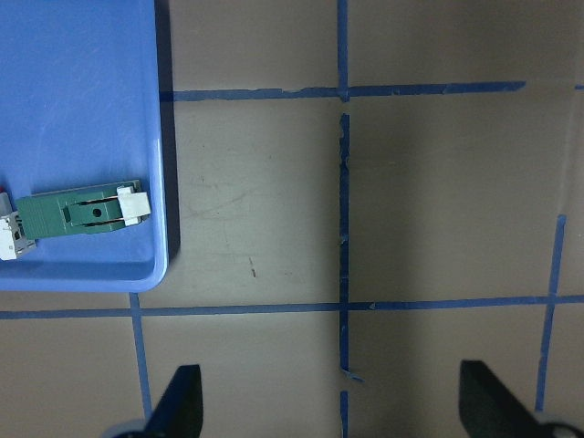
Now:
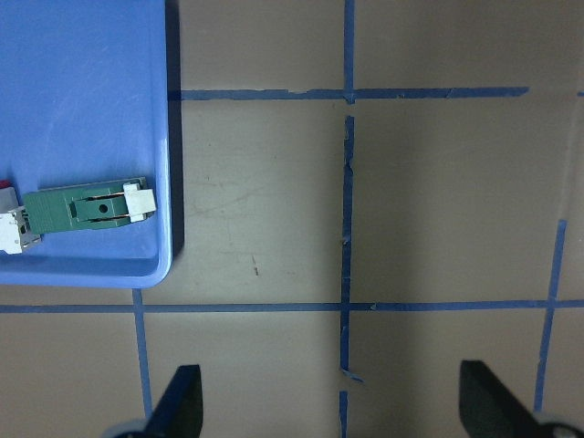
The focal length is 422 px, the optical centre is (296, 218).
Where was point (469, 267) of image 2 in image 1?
[468, 265]
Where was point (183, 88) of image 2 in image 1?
[176, 88]
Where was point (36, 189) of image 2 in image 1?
[29, 194]
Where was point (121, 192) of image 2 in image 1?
[115, 195]
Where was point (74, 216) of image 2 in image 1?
[68, 221]
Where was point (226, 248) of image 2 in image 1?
[223, 250]
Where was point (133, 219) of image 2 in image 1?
[128, 223]
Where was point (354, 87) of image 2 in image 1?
[348, 84]
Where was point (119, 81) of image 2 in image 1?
[110, 83]
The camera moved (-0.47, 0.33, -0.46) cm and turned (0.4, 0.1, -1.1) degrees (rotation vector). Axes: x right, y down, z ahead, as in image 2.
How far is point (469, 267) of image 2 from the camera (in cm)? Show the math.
In image 1: (468, 265)
Lens distortion: small
With the camera's turn undone = (468, 265) rotated by (-0.4, -0.1, 1.1) degrees = (466, 271)
Disparity in y = 271 - 267 = 4 px, too small to triangulate
Depth ≈ 47.7 cm
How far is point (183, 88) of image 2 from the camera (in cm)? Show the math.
In image 1: (176, 88)
Lens distortion: small
With the camera's turn undone = (176, 88) rotated by (-0.4, -0.1, 1.1) degrees = (178, 89)
Disparity in x = 178 - 183 = -5 px, too small to triangulate
Depth ≈ 42.9 cm
